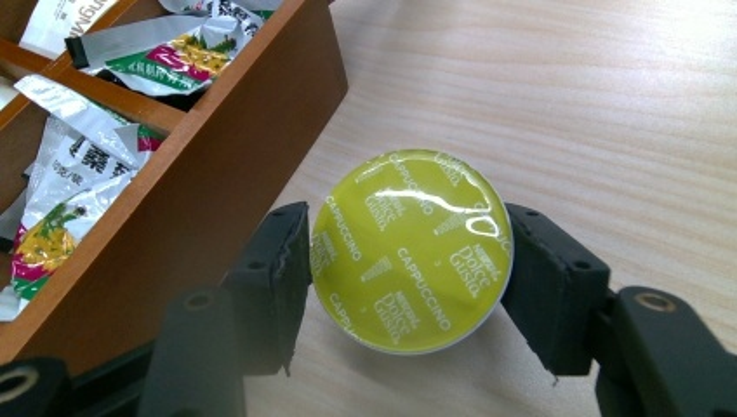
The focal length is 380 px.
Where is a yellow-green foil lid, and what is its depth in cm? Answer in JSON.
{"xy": [411, 254], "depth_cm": 8.5}
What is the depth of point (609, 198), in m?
0.132
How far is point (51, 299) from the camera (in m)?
0.086
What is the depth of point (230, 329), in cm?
5.8
